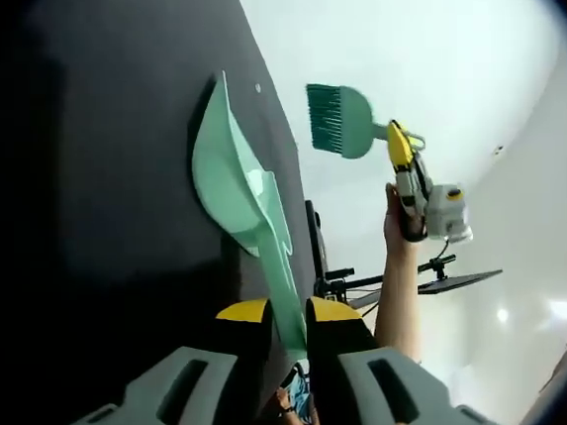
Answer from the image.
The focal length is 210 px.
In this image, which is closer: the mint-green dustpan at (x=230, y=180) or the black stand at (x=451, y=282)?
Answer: The mint-green dustpan.
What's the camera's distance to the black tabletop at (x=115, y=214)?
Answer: 55 mm.
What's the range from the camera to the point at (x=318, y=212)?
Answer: 1511 mm.
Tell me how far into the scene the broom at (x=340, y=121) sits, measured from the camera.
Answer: 282 mm.
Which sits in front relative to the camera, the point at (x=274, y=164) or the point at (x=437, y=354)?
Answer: The point at (x=274, y=164).
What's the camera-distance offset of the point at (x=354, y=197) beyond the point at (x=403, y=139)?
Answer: 1122 mm.
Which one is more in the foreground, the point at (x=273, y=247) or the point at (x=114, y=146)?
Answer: The point at (x=114, y=146).
